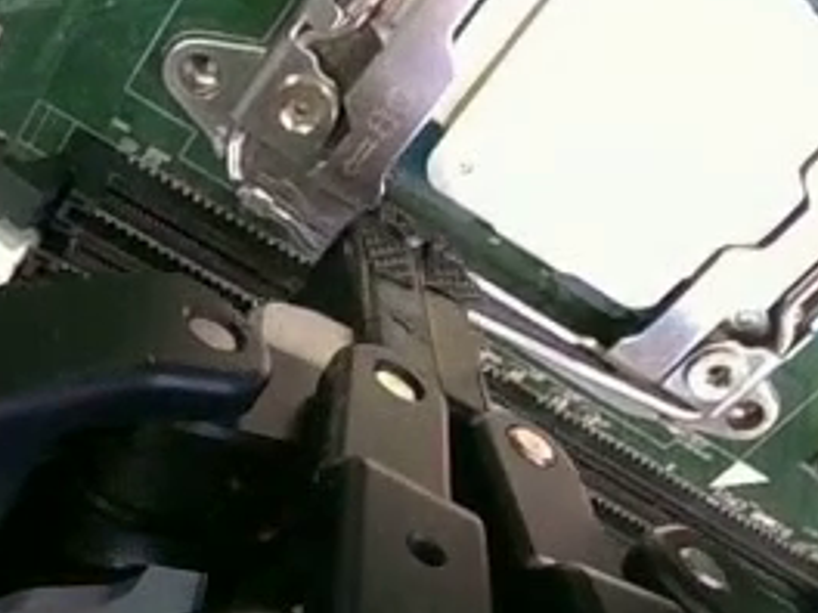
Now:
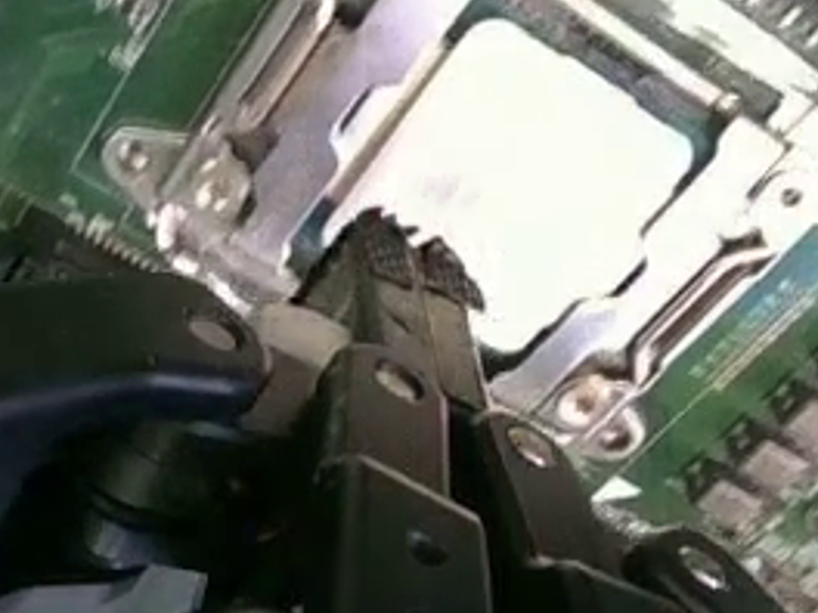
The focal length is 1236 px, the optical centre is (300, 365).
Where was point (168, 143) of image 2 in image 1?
[244, 55]
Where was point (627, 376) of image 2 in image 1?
[768, 341]
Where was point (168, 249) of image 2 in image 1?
[239, 183]
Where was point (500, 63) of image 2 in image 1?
out of view
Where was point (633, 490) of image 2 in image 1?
[759, 476]
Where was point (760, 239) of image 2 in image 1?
out of view
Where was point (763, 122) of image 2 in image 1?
out of view
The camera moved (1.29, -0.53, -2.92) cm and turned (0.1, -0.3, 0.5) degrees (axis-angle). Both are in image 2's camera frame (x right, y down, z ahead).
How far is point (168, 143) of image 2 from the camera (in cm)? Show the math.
In image 1: (244, 55)
Lens distortion: small
Corrected for the turn = (244, 55) rotated by (-0.1, 0.3, -0.5) degrees = (248, 58)
Disparity in y = 58 - 143 = -85 px
Pixels from centre = 58 - 365 = -307 px
Depth = (focal length × move down - pixels from centre × move ahead) / disparity = (1236 × (-0.53) - (-307) × (-2.92)) / (-85) = (-655.08 - 896.44) / (-85) = -1551.52 / (-85) = 18.3 cm
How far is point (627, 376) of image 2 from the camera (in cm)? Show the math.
In image 1: (768, 341)
Lens distortion: small
Corrected for the turn = (768, 341) rotated by (-0.1, 0.3, -0.5) degrees = (775, 339)
Disparity in x = 775 - 627 = 148 px
Pixels from centre = 775 - 300 = 475 px
Depth = (focal length × move right - pixels from centre × move ahead) / disparity = (1236 × 1.29 - 475 × (-2.92)) / 148 = (1594.44 - (-1387)) / 148 = 2981.44 / 148 = 20.1 cm
